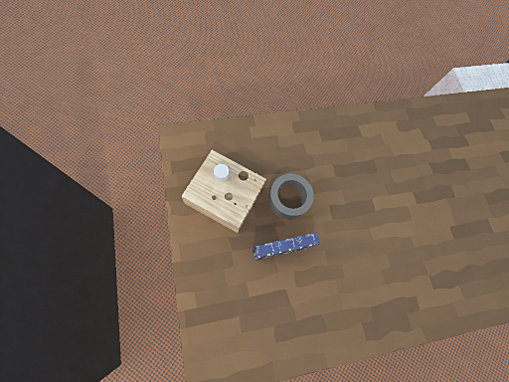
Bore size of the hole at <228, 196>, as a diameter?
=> 2.0 cm
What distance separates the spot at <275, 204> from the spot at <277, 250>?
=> 12.2 cm
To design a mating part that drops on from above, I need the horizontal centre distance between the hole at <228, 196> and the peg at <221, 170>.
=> 5.9 cm
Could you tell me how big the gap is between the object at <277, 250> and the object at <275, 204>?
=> 5.5 cm
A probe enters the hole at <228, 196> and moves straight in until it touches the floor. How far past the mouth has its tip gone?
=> 1.5 cm
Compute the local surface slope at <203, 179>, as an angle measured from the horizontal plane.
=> 0 deg
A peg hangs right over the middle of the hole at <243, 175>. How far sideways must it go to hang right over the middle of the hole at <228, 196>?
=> 6.5 cm
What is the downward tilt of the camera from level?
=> 71 deg
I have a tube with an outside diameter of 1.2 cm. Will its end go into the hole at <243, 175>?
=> yes
